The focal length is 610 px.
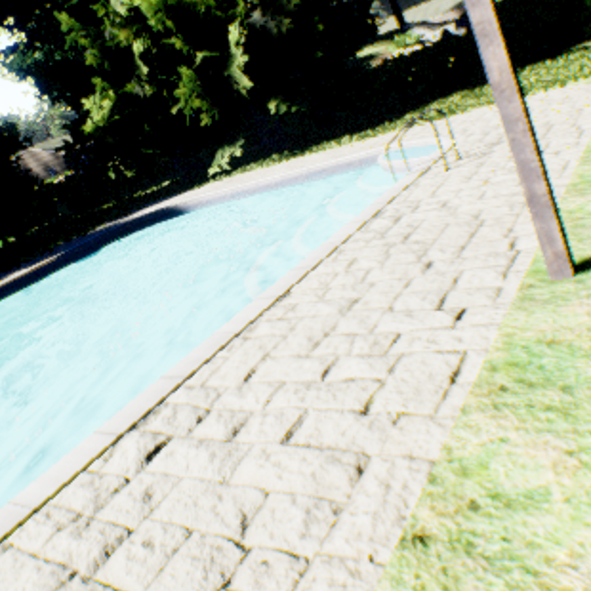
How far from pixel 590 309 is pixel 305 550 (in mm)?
2598

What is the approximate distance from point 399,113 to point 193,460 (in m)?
18.6

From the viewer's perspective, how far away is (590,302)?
465cm

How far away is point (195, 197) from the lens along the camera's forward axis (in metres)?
18.1

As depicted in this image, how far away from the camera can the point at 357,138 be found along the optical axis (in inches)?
747

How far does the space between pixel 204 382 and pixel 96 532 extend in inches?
68.4

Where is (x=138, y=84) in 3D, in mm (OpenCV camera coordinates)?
(-5714, -7661, 20807)

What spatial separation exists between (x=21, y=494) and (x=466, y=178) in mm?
7314

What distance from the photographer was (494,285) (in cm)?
537

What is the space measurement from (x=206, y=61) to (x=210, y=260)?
751 centimetres

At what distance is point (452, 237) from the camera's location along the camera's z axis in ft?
22.5

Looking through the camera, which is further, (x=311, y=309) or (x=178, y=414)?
(x=311, y=309)

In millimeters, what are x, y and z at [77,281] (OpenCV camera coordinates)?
(-6099, -367, 16299)

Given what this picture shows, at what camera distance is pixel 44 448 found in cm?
1076

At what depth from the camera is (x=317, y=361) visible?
4968 millimetres

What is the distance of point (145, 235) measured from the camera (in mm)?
18203

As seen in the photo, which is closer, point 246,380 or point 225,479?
point 225,479

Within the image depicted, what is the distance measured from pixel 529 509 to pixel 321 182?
13601 millimetres

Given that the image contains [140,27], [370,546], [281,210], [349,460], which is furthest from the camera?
[140,27]

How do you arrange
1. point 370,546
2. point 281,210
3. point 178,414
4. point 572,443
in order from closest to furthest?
point 370,546 < point 572,443 < point 178,414 < point 281,210

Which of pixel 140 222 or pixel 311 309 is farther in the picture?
pixel 140 222

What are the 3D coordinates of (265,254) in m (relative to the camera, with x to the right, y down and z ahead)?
(-0.87, -1.13, 16.41)

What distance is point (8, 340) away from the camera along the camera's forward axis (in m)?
14.4
